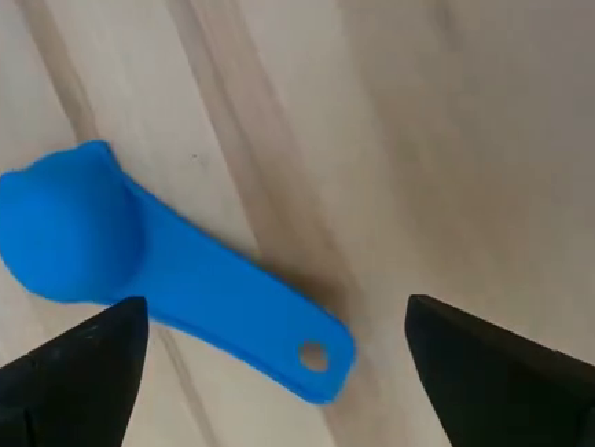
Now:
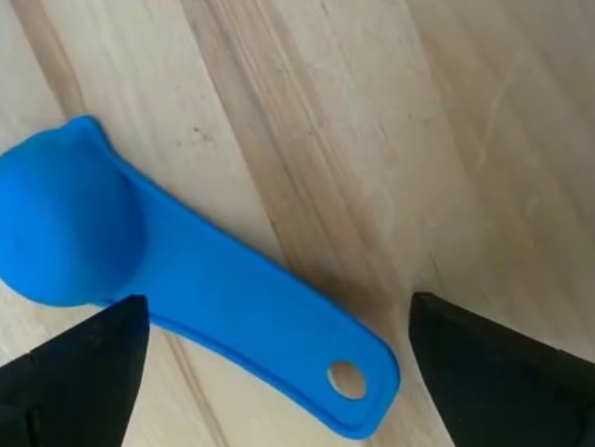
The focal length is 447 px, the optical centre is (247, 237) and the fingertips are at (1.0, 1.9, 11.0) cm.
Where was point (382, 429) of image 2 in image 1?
[340, 396]
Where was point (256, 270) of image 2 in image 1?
[239, 271]
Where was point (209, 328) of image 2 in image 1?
[198, 316]
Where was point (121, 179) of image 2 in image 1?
[127, 194]
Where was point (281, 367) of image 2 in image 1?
[257, 347]
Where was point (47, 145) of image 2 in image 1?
[62, 163]
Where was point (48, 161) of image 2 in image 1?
[63, 176]
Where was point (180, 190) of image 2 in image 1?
[177, 204]
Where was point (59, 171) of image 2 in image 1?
[72, 185]
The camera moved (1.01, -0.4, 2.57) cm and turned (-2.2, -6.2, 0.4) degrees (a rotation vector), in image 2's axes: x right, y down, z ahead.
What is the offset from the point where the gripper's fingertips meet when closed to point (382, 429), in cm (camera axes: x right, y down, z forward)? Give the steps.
Match in image 1: (340, 396)
Lens distortion: small
Without the rotation = (340, 396) rotated by (2.2, 6.2, -0.4) degrees = (391, 380)
Parallax in y = 380 - 429 = -49 px
Pixels from centre = 380 - 237 = 143 px
Depth = (focal length * move down - pixels from centre * move ahead) / parallax = (447 * (-0.4) - 143 * 2.57) / (-49) = (-178.8 - 367.51) / (-49) = -546.31 / (-49) = 11.1 cm
Right of the camera = (x - centre x) * depth / focal length = (382 - 247) * 11.1 / 447 = 3.4 cm
Down from the camera = (y - centre y) * depth / focal length = (429 - 237) * 11.1 / 447 = 4.8 cm
From the fingertips = (right, down, depth) - fingertips = (3.4, 4.8, 11.1) - (1.0, 1.9, 11.0) = (2.4, 2.9, 0.1) cm
Is that point where the fingertips would close? no
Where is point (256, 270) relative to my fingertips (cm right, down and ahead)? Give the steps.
Match in image 1: (239, 271)
Lens distortion: small
Without the rotation = (239, 271) rotated by (2.2, 6.2, -0.4) degrees = (288, 254)
Parallax in x = 288 - 256 = 32 px
Pixels from centre = 288 - 247 = 41 px
Depth = (focal length * move right - pixels from centre * move ahead) / parallax = (447 * 1.01 - 41 * 2.57) / 32 = (451.47 - 105.37) / 32 = 346.1 / 32 = 10.8 cm
Right of the camera = (x - centre x) * depth / focal length = (256 - 247) * 10.8 / 447 = 0.2 cm
Down from the camera = (y - centre y) * depth / focal length = (270 - 237) * 10.8 / 447 = 0.8 cm
From the fingertips = (right, down, depth) - fingertips = (0.2, 0.8, 10.8) - (1.0, 1.9, 11.0) = (-0.8, -1.1, -0.2) cm
Is that point where the fingertips would close? maybe
